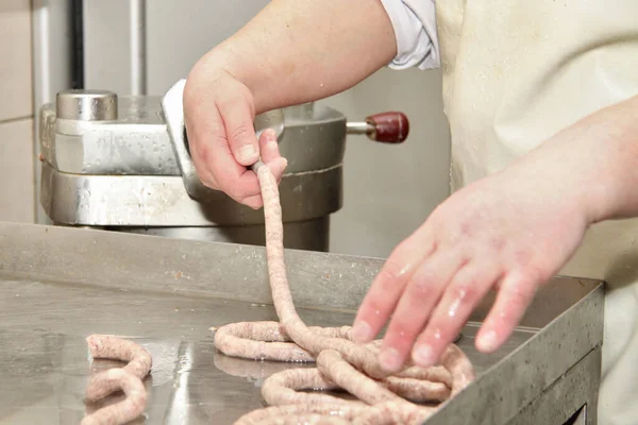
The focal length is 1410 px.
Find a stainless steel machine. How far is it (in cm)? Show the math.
Pixel: (164, 183)
Opposite edges: (43, 164), (400, 141)
Size in pixels = sqrt((400 - 43)^2 + (164 - 141)^2) = 358 px
Real size: about 36.0 cm
Distance from the camera = focal length * real size / size in pixels = 1410 * 36.0 / 358 = 141.8 cm
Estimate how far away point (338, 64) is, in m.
1.336
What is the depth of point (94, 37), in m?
1.732
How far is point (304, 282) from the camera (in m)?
1.232
